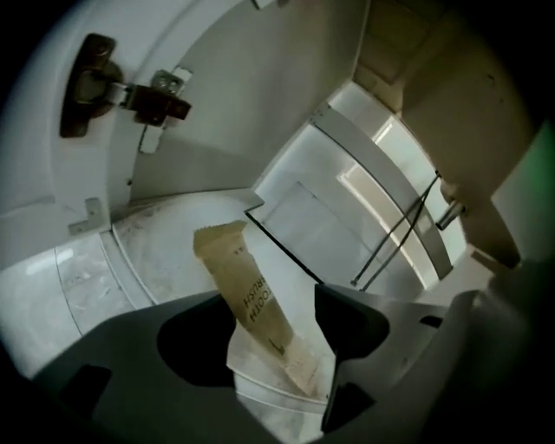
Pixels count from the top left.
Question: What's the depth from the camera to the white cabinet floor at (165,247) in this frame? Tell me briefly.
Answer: About 12 cm from the camera.

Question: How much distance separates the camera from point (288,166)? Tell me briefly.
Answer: Somewhere near 44 cm.

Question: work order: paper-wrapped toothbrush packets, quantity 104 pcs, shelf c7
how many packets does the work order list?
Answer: 104 pcs

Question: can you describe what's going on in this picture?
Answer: a gripper with two dark fingers is at a slim tan paper packet with printing on it, inside what looks like a white cabinet. there's a metal hinge at the upper left, and a pale panel and a couple of thin dark cords over on the right. the view is wide and curved, with dark corners.

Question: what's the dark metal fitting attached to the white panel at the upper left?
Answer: a cabinet hinge

